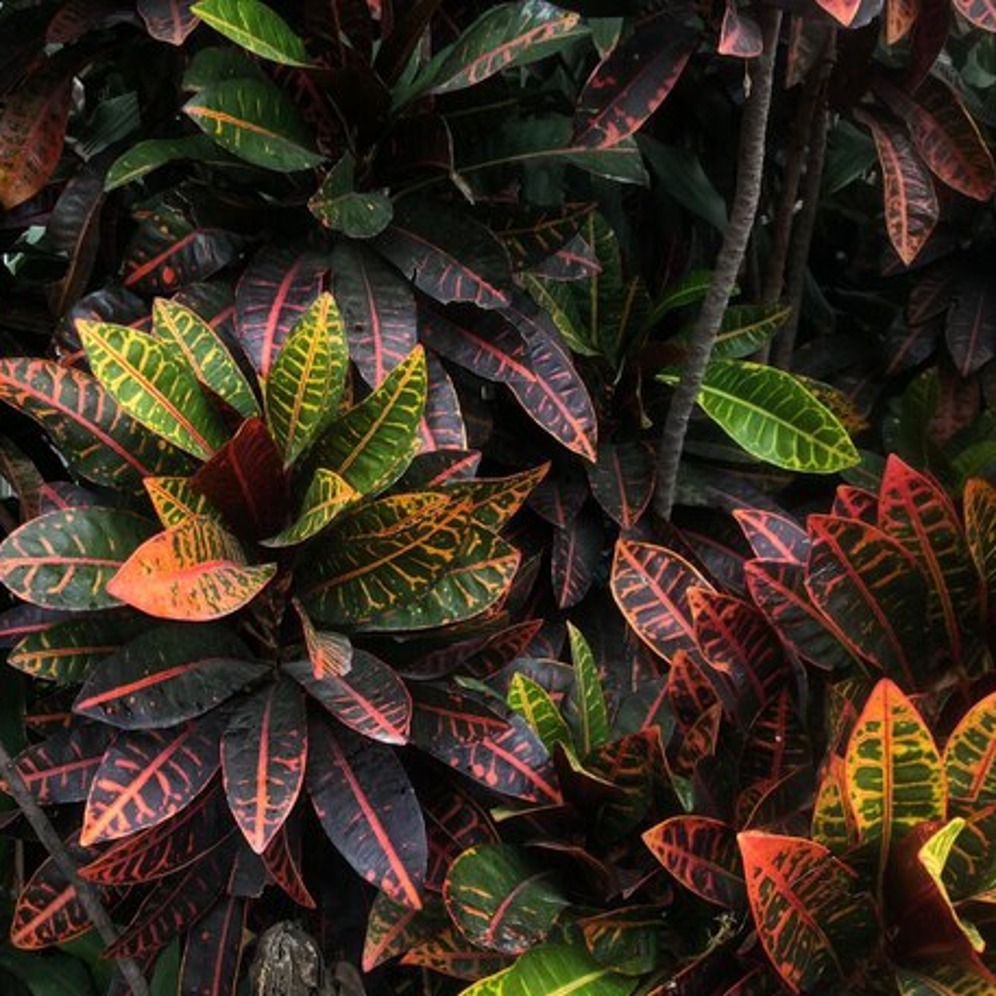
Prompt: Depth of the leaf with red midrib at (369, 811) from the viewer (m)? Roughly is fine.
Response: 1.6m

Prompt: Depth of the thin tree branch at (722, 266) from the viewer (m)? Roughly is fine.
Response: 1.8m

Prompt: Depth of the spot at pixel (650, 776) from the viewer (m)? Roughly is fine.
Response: 1.6m

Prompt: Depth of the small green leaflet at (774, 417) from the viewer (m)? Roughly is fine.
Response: 1.9m

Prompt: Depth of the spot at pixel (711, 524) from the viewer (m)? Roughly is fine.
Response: 2.1m

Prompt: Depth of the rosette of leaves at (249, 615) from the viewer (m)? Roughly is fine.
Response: 1.7m

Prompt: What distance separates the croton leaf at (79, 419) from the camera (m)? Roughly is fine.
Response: 1.6m

